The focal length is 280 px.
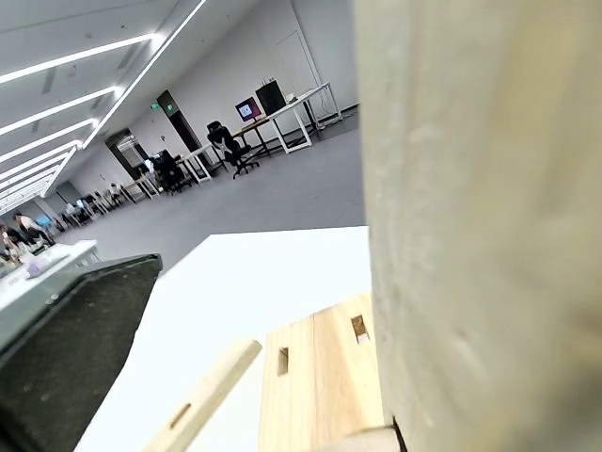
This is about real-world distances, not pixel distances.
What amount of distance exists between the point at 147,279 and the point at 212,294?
18.35 inches

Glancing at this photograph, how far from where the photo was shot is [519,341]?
30 mm

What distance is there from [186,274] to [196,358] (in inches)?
12.34

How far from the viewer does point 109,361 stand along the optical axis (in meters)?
0.077

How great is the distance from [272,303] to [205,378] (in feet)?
0.427

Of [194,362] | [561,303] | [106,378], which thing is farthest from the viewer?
[194,362]

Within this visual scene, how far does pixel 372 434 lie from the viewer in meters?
0.080

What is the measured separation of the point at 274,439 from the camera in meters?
0.223

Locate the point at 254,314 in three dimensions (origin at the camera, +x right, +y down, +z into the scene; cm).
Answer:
(-6.6, 10.6, 42.0)

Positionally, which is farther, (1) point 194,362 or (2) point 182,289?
(2) point 182,289

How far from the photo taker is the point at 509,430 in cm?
3.6

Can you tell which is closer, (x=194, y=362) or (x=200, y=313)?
(x=194, y=362)

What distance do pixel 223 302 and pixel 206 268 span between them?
0.182 m

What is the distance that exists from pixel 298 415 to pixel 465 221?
0.797 feet

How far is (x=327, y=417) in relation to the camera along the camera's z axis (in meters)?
0.214

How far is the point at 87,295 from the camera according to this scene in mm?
72

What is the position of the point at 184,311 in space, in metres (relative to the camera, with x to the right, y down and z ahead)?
(-0.211, 0.125, 0.526)

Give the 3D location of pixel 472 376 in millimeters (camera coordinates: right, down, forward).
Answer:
(23, 18, 38)

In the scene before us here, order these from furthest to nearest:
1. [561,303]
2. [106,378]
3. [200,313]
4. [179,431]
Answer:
[200,313], [179,431], [106,378], [561,303]

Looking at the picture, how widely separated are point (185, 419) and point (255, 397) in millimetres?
77

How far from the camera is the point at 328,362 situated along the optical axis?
255mm

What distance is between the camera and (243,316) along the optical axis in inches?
16.87

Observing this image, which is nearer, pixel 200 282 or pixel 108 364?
pixel 108 364
